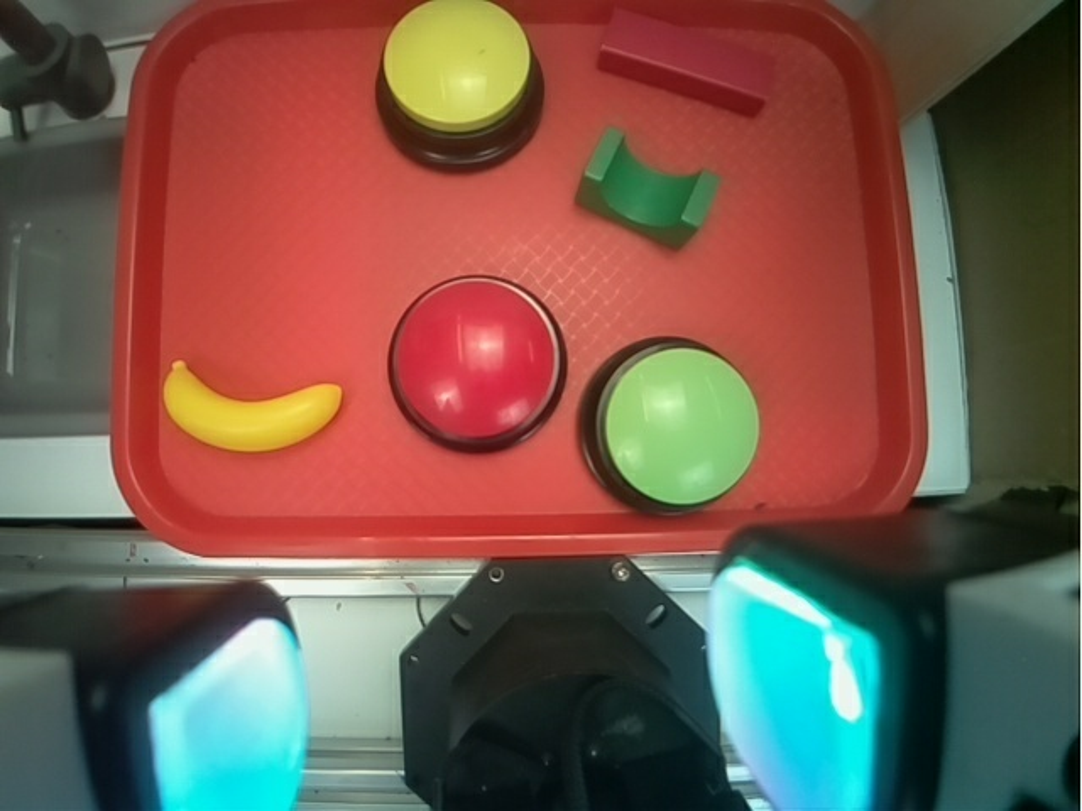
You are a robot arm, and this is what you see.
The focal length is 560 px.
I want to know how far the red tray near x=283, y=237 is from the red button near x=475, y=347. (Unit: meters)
It's about 0.124 meters.
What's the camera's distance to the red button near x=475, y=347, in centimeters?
Somewhere near 24.5 centimeters.
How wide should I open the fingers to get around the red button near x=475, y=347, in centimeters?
Maybe 7.8 centimeters.
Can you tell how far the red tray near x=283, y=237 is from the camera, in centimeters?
Close to 28.1 centimeters.
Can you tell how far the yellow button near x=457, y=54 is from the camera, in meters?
Roughly 0.260 meters.
